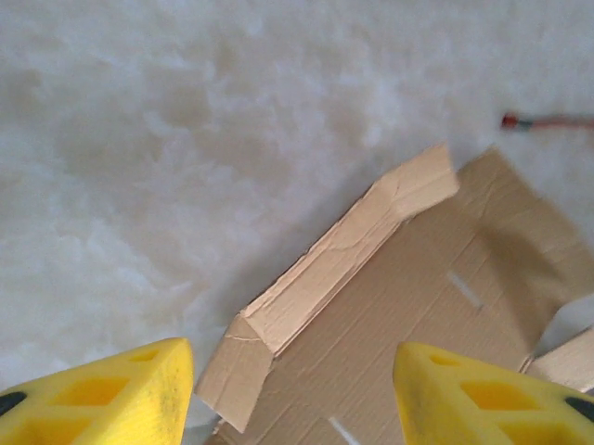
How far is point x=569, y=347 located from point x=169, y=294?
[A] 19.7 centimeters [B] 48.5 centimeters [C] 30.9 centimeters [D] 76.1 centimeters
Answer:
[C]
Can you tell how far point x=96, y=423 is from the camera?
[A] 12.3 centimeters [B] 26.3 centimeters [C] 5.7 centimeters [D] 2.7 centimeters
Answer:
[C]
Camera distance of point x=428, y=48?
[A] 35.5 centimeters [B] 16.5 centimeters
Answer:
[A]
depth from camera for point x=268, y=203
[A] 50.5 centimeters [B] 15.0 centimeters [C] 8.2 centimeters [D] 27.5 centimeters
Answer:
[D]
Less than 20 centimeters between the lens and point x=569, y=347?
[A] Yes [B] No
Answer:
[B]
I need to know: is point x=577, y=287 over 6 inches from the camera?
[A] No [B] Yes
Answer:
[B]
